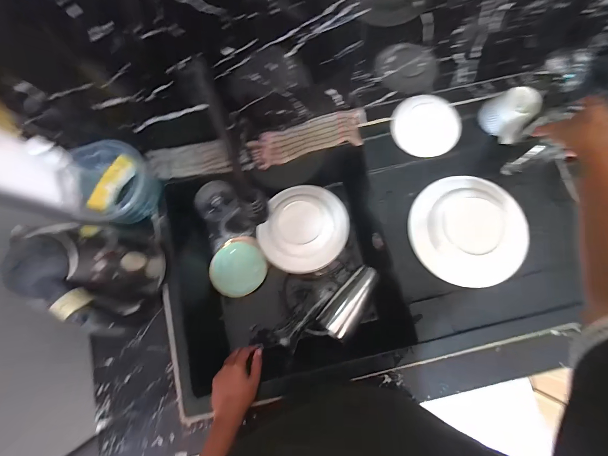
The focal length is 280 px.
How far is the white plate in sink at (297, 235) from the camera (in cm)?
69.8
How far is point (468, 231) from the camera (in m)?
0.53
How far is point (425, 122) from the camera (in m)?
0.59
